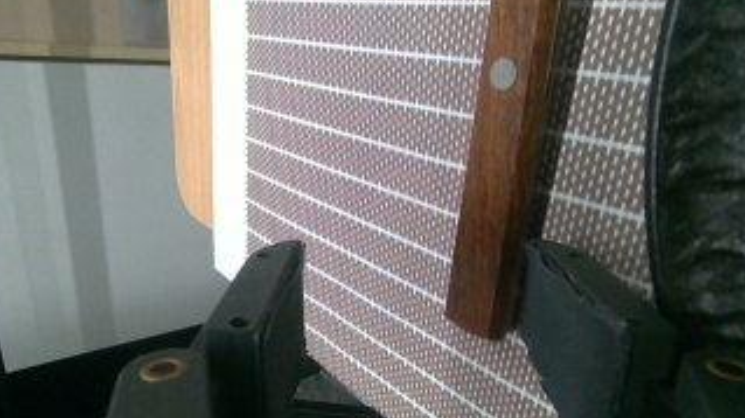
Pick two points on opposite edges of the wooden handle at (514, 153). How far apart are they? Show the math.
Physical span ≈ 1.5 cm
Edge pixels: (471, 147), (540, 157)
Apparent span = √((540 - 471)² + (157 - 147)²) = 70 px
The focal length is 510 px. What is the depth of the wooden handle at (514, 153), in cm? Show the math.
Depth = focal length × physical span / apparent span = 510 × 1.5 / 70 = 10.9 cm
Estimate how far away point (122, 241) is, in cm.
116.8
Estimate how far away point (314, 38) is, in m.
0.16
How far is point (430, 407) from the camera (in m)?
0.15
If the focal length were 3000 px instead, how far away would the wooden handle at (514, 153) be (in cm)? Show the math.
Depth = focal length × physical span / apparent span = 3000 × 1.5 / 70 = 64.3 cm
